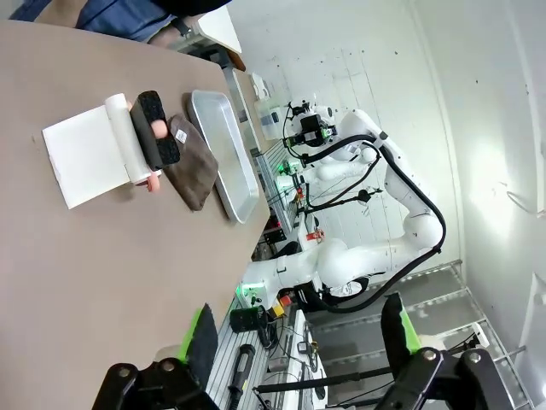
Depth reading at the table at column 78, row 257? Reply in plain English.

It's 312mm away.

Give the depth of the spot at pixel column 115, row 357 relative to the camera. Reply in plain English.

It's 318mm away.

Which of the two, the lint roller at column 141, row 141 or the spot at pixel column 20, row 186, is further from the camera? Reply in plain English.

The lint roller at column 141, row 141, by depth.

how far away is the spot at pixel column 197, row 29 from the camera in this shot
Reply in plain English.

It's roughly 955mm from the lens.

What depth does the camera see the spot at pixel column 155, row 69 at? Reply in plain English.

I'd estimate 590mm.

